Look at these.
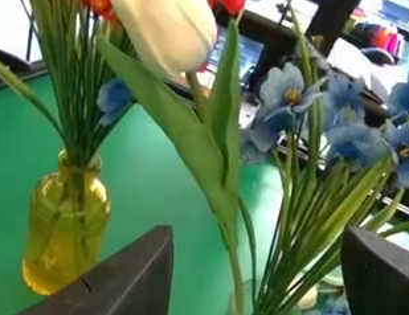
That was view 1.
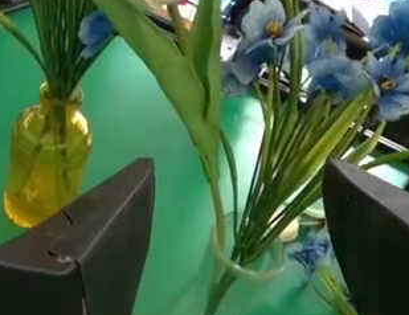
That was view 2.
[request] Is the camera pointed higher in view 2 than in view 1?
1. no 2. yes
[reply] 1.
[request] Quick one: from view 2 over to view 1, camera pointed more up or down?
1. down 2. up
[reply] 2.
